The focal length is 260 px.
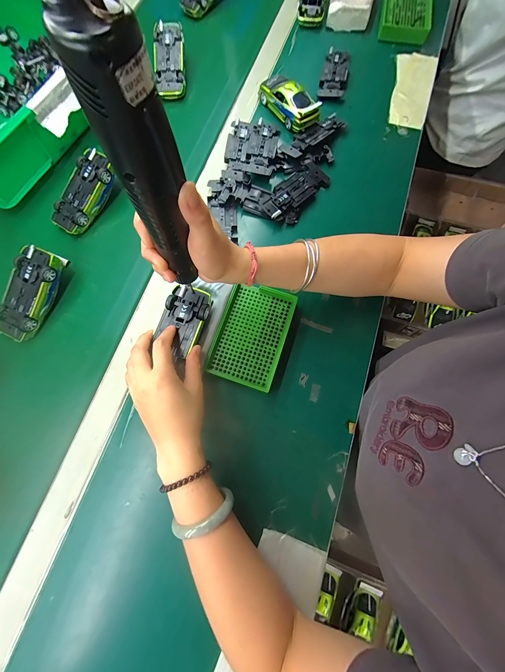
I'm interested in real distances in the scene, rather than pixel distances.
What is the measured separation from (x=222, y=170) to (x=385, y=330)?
0.49m

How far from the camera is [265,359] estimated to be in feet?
1.15

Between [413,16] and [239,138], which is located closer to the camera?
[239,138]

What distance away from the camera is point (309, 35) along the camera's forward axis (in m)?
0.53

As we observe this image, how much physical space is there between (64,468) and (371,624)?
556 millimetres

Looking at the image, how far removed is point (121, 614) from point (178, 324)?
33.4 centimetres

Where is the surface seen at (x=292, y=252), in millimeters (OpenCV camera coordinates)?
(44, -92, 286)

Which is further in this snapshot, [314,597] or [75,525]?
[75,525]

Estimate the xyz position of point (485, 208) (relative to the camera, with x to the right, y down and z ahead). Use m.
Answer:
(0.625, -0.342, 0.695)

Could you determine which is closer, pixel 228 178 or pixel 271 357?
pixel 271 357

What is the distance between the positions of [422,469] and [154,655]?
35.0 cm

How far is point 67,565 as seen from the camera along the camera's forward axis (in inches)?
11.74

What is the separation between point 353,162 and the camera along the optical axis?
1.471 ft

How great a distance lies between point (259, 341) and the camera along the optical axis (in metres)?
0.36

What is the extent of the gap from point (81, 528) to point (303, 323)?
37.7cm

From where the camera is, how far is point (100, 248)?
0.42m

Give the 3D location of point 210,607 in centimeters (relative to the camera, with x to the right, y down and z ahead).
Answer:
(-3.9, 24.8, 23.6)

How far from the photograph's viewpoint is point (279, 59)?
522 millimetres

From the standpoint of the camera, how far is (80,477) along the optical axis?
1.074 ft

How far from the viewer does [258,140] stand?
0.44 metres

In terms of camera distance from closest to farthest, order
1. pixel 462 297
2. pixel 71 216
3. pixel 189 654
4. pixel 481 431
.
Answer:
pixel 481 431
pixel 462 297
pixel 189 654
pixel 71 216

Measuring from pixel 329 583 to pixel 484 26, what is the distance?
1108 mm

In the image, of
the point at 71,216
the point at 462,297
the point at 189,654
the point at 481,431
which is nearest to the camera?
the point at 481,431
